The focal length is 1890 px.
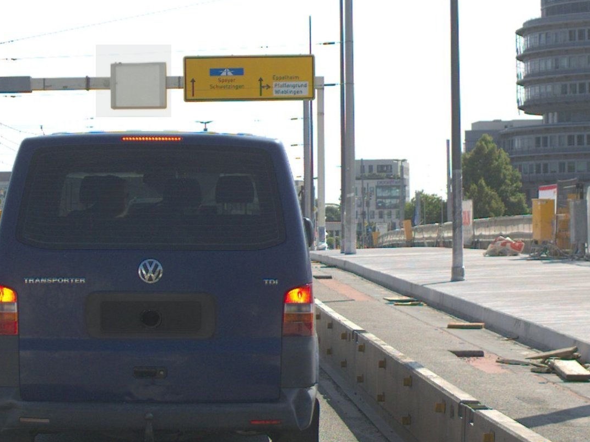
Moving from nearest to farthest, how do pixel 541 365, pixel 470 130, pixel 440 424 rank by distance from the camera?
pixel 440 424 → pixel 541 365 → pixel 470 130

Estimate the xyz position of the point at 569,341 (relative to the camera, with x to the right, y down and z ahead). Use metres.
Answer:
(3.10, 1.36, 21.50)

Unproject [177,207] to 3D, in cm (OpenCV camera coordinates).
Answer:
(-62, -7, 996)

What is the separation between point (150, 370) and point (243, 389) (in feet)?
1.64

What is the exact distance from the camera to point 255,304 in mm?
10001

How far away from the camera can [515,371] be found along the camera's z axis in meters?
19.4

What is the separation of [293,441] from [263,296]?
2.98 feet

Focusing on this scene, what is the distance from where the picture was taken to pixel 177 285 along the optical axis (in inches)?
390

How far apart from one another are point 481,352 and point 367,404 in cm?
610

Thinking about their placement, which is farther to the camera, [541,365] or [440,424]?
[541,365]

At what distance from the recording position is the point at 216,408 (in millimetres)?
9954

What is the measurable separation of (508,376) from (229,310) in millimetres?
8434

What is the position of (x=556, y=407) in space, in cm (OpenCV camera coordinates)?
(208, 148, 1515)

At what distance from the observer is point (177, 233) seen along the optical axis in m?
9.99

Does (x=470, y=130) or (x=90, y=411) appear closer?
(x=90, y=411)

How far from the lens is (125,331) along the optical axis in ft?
32.7

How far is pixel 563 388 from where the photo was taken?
16.7 meters

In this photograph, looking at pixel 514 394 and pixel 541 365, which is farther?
pixel 541 365

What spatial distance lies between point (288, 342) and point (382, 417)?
13.6 ft

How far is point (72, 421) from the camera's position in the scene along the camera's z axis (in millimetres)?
9838

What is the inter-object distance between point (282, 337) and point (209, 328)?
15.4 inches

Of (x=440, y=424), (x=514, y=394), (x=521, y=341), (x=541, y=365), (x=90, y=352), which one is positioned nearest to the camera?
(x=90, y=352)

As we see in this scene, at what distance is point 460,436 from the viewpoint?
10.4 metres
